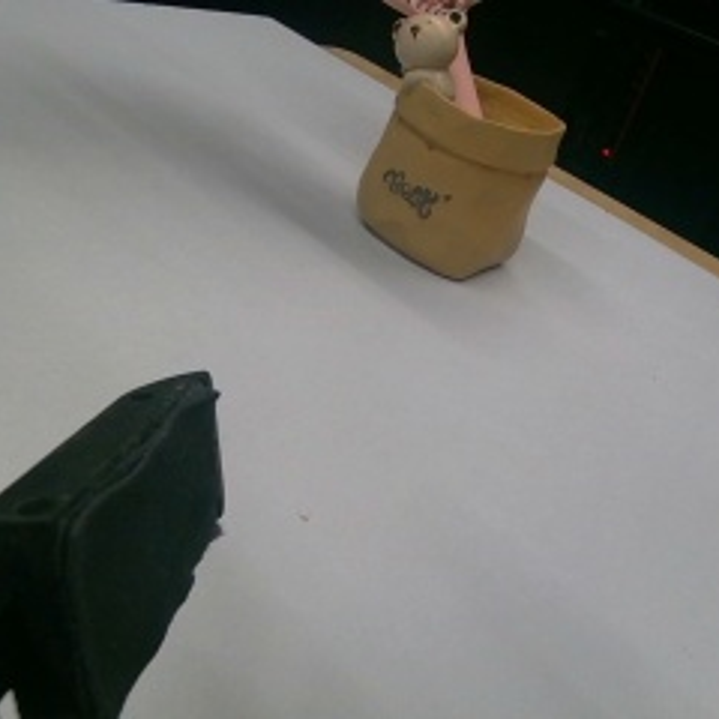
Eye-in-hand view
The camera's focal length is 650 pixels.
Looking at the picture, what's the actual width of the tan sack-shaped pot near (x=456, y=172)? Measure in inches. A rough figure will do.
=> Around 3 inches across.
